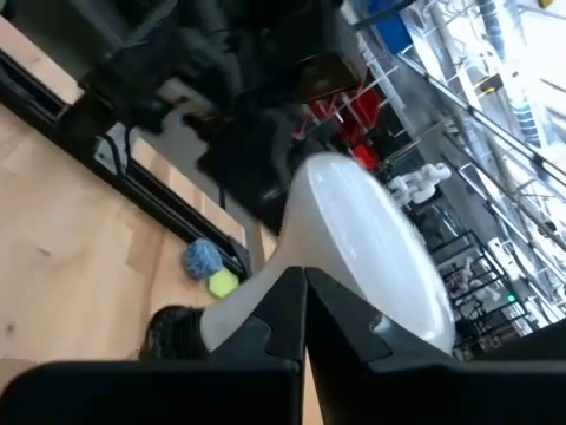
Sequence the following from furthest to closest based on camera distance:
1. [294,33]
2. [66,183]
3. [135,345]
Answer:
[66,183] → [135,345] → [294,33]

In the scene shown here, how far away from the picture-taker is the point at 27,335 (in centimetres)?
31.7

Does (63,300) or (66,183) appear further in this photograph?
(66,183)

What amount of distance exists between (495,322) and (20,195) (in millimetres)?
5874

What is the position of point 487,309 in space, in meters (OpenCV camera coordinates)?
(2.746, 1.309, 5.172)

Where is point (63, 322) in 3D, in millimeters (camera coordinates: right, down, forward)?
(-212, 106, 353)

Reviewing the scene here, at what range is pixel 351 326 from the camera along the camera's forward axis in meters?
0.069

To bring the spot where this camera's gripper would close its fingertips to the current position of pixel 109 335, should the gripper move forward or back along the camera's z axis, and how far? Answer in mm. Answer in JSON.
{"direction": "forward", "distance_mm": 274}

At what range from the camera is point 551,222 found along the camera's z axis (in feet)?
15.267

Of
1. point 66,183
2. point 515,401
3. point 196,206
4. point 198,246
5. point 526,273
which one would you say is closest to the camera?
point 515,401

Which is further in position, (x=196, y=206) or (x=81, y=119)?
(x=196, y=206)

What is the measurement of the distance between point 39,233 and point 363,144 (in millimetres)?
3847

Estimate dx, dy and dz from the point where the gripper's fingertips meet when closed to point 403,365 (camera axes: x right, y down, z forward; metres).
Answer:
(0.012, 0.004, -0.053)

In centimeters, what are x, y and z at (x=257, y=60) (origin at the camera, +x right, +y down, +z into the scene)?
(-1.8, -10.3, 25.7)

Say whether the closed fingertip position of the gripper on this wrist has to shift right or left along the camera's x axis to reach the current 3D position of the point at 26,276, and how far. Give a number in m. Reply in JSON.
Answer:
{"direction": "left", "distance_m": 0.251}

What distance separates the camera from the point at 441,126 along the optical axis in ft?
15.477

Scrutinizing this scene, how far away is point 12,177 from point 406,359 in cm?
45.9

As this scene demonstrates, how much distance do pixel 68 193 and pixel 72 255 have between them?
0.289 feet

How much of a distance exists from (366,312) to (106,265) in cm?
43.5

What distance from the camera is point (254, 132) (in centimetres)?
24.2

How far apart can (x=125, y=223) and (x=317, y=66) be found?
1.231 feet

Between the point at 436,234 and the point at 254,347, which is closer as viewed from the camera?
the point at 254,347

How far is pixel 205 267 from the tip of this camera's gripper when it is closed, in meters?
0.478

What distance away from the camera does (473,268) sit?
208.10 inches

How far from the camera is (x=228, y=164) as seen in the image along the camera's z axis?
0.235 meters

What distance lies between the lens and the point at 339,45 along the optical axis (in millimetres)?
239

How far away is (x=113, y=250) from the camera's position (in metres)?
0.465
